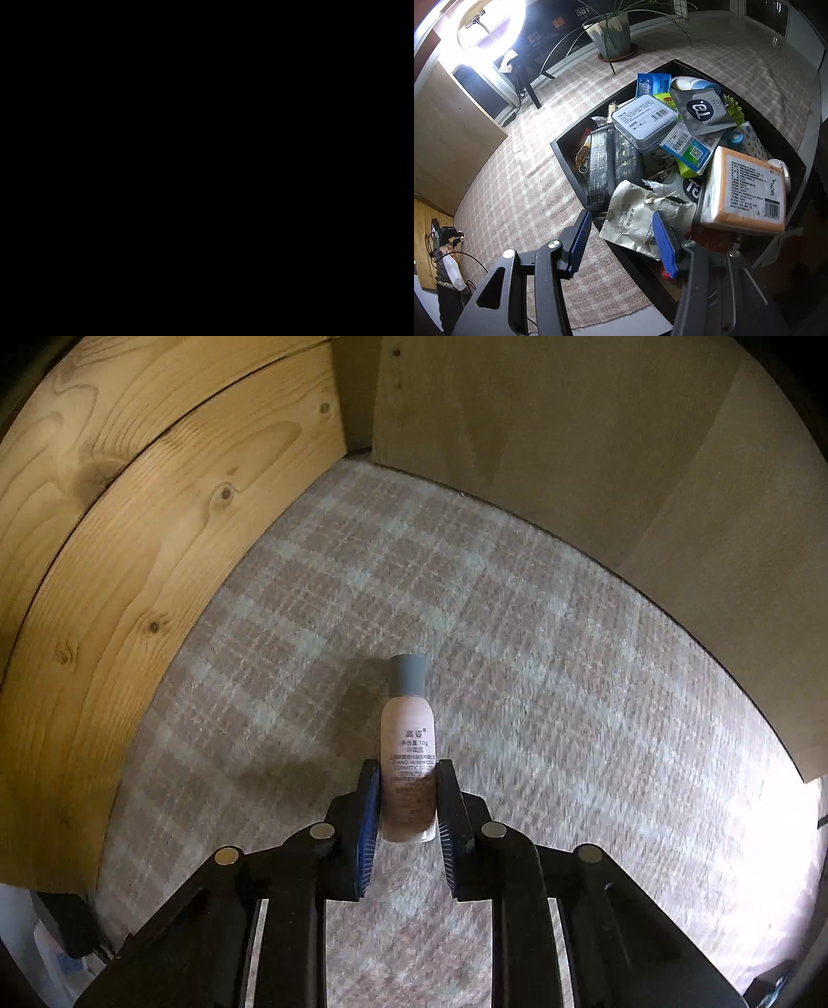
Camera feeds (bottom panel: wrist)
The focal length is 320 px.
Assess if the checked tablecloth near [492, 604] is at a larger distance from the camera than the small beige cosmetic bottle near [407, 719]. Yes.
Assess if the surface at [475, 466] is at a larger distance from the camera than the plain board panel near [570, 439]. Yes.
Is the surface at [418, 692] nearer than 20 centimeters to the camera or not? Yes.
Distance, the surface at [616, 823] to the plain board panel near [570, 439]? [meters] I'd say 0.173 meters.
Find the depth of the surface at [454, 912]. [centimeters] It's about 10.1 centimeters away.
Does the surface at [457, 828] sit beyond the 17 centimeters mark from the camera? No.
